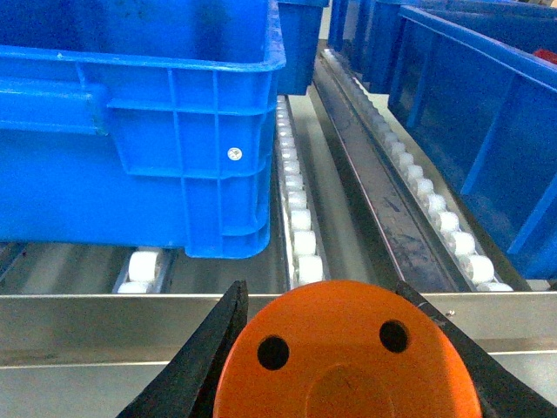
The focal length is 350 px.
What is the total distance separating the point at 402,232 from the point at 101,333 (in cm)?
27.1

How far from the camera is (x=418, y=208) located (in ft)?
1.45

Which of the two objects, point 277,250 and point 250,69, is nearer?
point 250,69

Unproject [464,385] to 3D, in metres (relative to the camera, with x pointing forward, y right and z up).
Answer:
(0.064, 0.033, -0.031)

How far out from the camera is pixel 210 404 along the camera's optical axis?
0.07 m

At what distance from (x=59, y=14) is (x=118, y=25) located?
80 mm

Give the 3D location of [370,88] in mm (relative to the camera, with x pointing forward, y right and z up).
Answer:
(688, 171, 257)

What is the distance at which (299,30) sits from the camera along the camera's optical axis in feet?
1.96

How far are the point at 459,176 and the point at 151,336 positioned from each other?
398 millimetres

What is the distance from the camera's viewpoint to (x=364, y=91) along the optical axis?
78.5 centimetres

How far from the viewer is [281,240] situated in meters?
0.37

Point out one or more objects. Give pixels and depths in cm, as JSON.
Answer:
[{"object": "orange cap", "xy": [348, 365], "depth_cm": 6.3}, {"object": "crate", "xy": [131, 113], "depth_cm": 21.7}]

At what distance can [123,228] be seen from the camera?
285mm

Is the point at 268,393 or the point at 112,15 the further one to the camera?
the point at 112,15

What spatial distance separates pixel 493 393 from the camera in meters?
0.07

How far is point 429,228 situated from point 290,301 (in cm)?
38.1

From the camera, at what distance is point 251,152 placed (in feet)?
0.80

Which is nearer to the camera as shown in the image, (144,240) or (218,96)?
(218,96)
